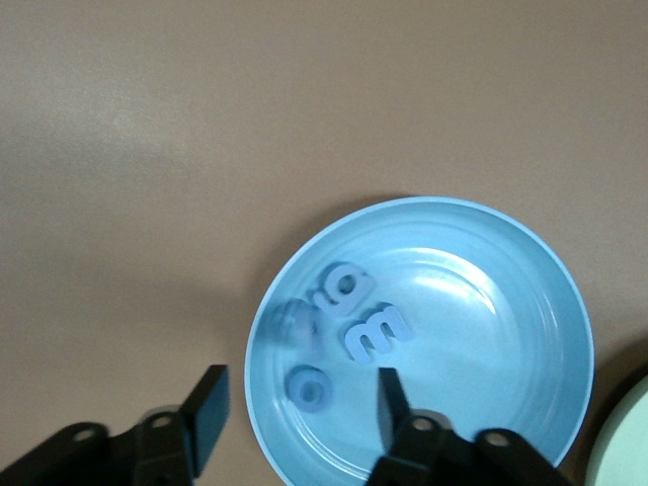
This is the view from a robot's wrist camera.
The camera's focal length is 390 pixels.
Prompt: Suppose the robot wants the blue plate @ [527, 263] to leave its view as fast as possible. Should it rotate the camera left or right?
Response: left

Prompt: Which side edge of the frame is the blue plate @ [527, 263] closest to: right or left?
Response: right

